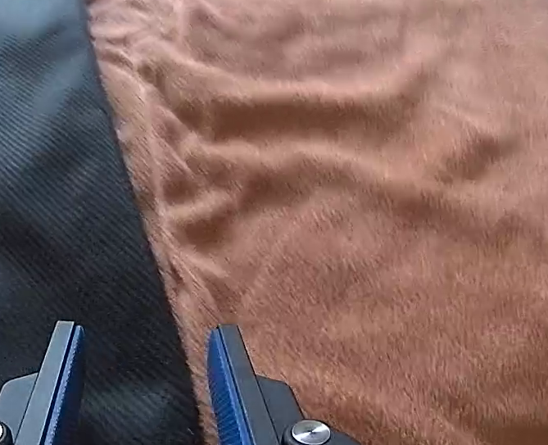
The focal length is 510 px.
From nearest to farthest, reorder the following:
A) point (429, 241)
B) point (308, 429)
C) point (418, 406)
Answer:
point (308, 429), point (418, 406), point (429, 241)

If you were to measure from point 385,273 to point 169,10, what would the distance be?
0.659 ft

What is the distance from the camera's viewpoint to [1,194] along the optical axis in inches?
6.95

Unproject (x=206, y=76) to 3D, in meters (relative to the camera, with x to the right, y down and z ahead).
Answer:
(-0.032, -0.072, 0.243)

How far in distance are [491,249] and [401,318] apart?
0.051 meters

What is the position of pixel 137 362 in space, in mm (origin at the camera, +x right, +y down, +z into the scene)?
(-39, 42, 142)

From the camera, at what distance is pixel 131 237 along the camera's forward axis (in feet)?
0.559

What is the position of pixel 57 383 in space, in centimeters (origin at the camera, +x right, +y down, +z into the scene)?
(-4.1, 3.2, 8.9)

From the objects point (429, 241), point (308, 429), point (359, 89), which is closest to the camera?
point (308, 429)

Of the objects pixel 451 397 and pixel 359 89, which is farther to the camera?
pixel 359 89

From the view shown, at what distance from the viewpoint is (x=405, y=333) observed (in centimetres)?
16.9

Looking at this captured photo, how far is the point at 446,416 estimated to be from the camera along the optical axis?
5.98 inches

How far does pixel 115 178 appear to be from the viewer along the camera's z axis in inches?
7.33

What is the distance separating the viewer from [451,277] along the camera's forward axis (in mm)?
183

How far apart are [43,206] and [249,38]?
0.494 feet

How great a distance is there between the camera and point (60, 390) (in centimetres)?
8.7

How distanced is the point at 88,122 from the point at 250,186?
75 millimetres

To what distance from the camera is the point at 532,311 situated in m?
0.176

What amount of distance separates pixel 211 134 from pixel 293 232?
61 millimetres

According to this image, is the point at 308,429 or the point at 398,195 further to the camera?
the point at 398,195

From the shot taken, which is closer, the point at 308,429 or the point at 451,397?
the point at 308,429

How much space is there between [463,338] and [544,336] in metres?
0.036

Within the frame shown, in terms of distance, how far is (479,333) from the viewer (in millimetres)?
170
